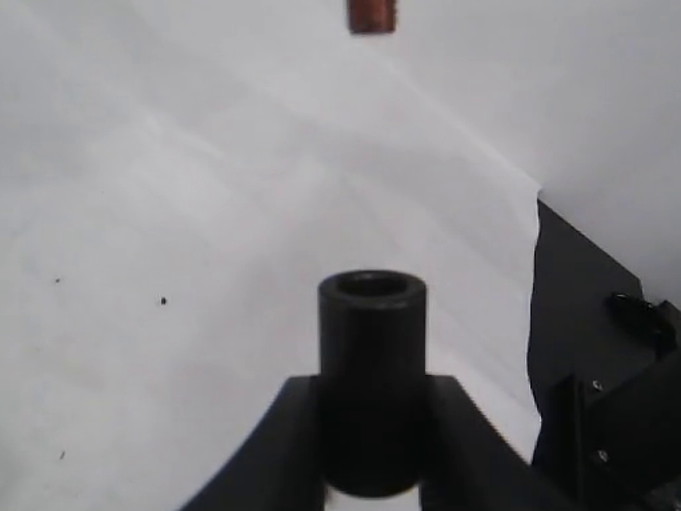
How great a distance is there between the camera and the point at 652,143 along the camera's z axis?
25.43 inches

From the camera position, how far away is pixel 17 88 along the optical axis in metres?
0.36

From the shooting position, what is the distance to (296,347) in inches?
13.91

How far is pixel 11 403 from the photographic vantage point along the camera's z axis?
9.96 inches

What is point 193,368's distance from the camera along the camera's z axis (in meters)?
0.31

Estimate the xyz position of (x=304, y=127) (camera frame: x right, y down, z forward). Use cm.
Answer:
(-2.8, -9.9, 50.9)

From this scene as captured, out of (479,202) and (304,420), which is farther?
(479,202)

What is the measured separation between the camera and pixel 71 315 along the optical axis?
0.953ft

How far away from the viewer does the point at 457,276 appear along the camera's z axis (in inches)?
19.49

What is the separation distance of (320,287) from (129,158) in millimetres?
294

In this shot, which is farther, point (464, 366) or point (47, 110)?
point (464, 366)

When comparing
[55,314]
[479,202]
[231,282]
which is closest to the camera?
[55,314]

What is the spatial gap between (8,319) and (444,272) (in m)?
0.30

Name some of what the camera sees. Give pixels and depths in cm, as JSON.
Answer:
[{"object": "upright sleeve", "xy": [373, 391], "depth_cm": 10.5}]

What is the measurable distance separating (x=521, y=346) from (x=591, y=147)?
28.5 cm

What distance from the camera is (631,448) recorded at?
417 millimetres

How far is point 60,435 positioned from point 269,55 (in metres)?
0.38

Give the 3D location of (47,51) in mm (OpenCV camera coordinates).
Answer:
(-173, -120, 396)
